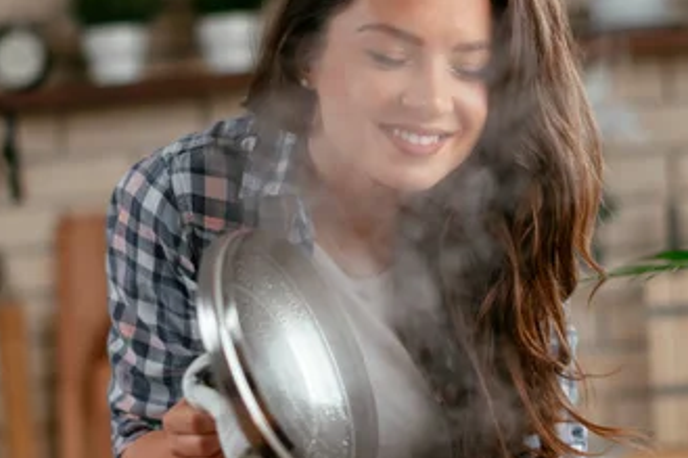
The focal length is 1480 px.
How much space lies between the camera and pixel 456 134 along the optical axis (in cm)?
132

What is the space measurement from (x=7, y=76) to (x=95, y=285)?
460 millimetres

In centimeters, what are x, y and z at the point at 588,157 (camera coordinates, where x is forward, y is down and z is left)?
(148, -7, -24)

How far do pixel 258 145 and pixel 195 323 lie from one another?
0.19 metres

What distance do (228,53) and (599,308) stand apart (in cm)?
88

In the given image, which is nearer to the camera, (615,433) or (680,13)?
(615,433)

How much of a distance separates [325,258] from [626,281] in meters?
1.46

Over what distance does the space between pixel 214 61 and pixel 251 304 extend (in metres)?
1.85

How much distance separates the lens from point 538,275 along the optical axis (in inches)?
57.9

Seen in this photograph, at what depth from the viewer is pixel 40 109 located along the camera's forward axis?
3.06 m

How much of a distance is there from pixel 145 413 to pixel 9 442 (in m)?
1.69

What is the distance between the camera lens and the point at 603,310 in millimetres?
2873

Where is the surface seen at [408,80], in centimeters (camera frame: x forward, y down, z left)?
(131, -13, -6)

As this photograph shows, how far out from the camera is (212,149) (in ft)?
4.82

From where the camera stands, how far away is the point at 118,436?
144 centimetres

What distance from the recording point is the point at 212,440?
113 cm

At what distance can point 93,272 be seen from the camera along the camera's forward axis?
9.88ft

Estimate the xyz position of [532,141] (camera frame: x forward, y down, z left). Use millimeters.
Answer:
(1454, -86, -184)

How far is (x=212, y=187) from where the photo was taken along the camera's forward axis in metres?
1.45

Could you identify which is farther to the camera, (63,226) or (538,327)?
(63,226)
